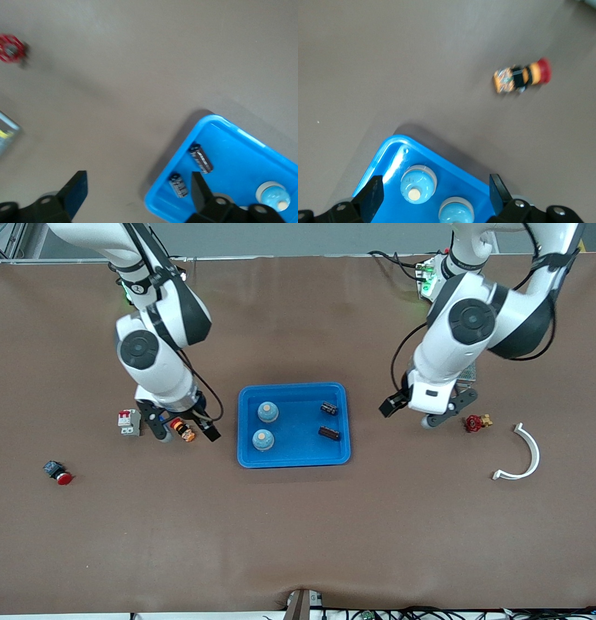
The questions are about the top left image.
What is the true length of the capacitors @ (179, 184), not its size in pixels in metres?
Answer: 0.052 meters
The capacitors @ (179, 184) is how far from the camera in metres?
Answer: 0.388 meters
What's the straight distance from the capacitors @ (179, 184) over to the bell @ (274, 195) in metres?
Answer: 0.211 meters
